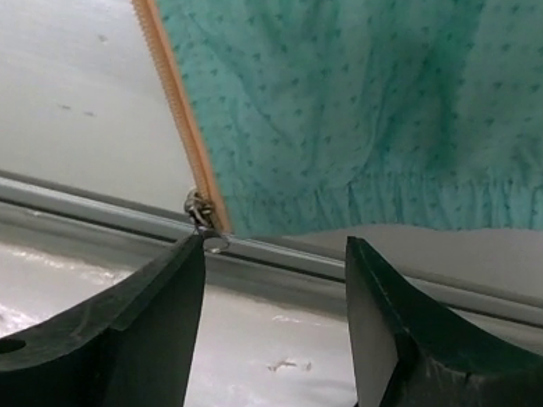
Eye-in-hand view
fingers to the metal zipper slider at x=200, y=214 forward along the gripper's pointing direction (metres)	0.03
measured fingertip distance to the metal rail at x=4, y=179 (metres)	0.11
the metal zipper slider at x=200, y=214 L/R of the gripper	left
